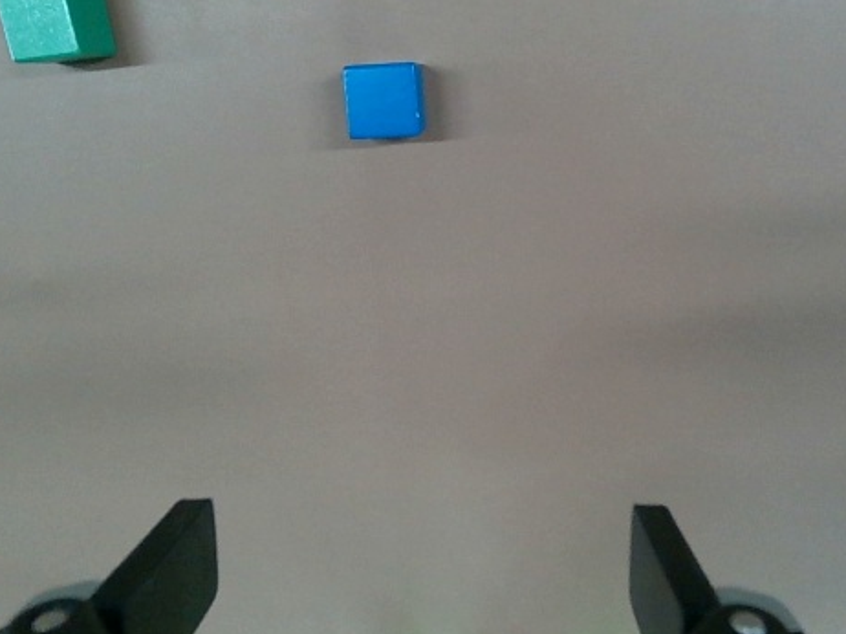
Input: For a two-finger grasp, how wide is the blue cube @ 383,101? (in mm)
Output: 56 mm
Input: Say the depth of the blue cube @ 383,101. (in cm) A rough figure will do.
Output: 49 cm
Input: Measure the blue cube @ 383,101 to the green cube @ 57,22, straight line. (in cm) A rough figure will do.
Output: 23 cm
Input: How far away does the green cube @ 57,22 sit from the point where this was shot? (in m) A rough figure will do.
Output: 0.48 m
